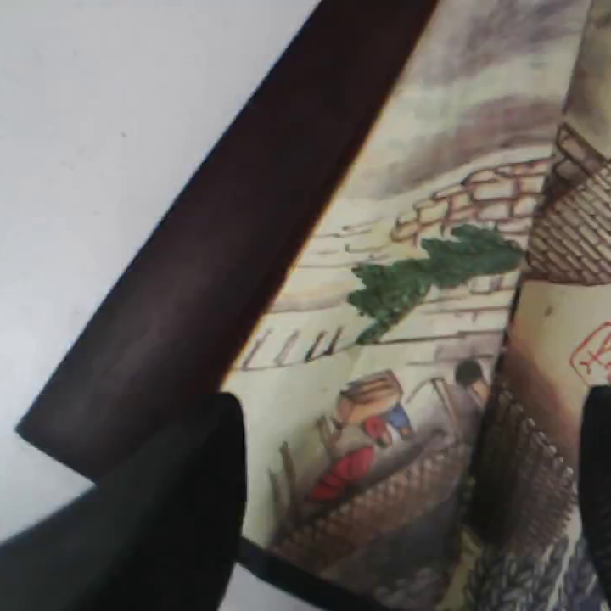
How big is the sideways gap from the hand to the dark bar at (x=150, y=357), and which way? 0.052 m to the left
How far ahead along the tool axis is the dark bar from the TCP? 0.034 m
